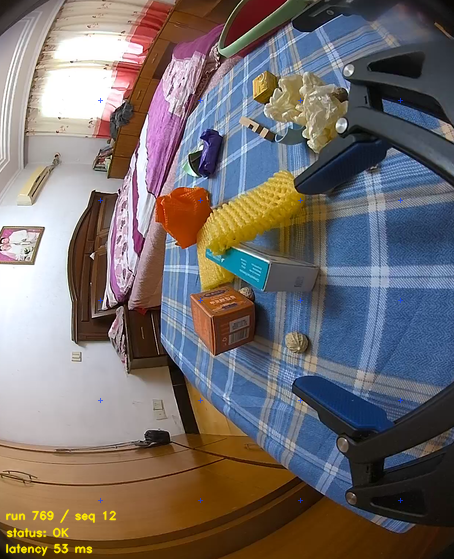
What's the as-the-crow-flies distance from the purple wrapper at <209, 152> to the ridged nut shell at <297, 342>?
about 0.28 m

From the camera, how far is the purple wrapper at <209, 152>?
about 0.29 m

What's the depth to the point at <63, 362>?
about 1.44 m

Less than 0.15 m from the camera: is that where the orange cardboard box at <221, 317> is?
no

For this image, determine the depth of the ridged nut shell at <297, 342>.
about 0.16 m

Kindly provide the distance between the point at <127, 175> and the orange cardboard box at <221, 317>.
about 2.72 m

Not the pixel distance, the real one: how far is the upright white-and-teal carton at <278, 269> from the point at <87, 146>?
about 4.04 m

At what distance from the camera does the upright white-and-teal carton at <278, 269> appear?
about 0.13 m

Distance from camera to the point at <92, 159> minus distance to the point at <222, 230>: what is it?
about 2.73 m

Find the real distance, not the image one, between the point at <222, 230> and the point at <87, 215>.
about 2.88 m

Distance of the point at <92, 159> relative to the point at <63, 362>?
about 3.20 m

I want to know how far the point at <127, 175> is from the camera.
about 2.29 m

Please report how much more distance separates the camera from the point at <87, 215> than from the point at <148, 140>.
about 0.96 m

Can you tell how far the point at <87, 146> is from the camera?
about 2.66 m

